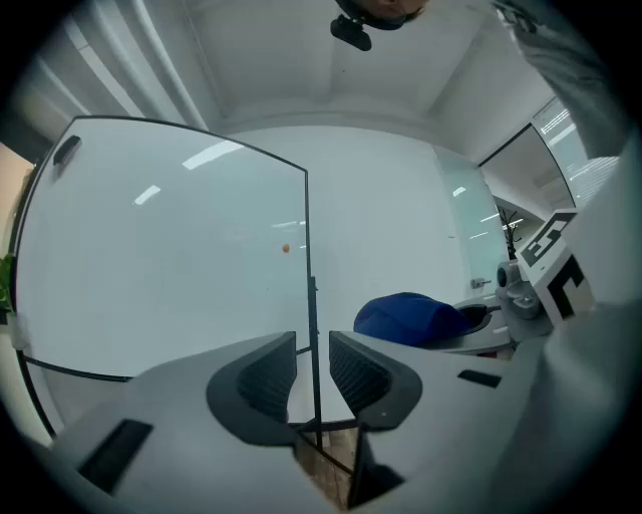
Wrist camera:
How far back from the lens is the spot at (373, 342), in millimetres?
Estimated at 86 millimetres.

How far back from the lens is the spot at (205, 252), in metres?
Estimated at 0.408 metres.

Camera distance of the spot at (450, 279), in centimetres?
Close to 102.9 centimetres.

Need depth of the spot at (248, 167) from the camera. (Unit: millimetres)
Depth: 543 millimetres.

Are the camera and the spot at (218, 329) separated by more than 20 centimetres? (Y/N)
Y

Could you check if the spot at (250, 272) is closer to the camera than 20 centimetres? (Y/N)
N

